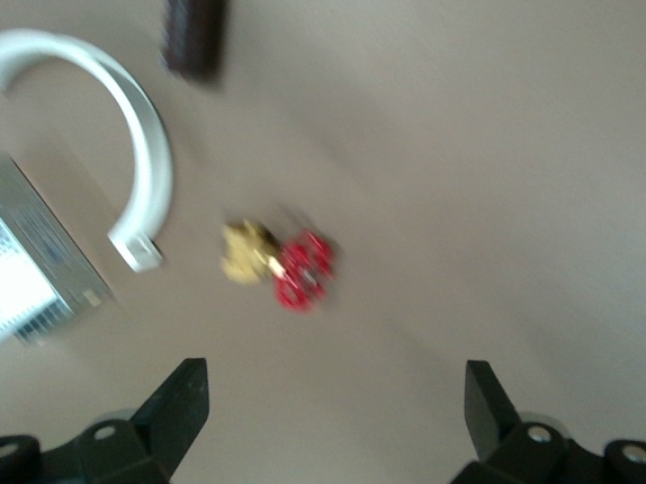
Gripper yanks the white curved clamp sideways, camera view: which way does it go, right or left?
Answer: Right.
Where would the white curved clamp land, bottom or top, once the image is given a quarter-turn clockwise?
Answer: Top.
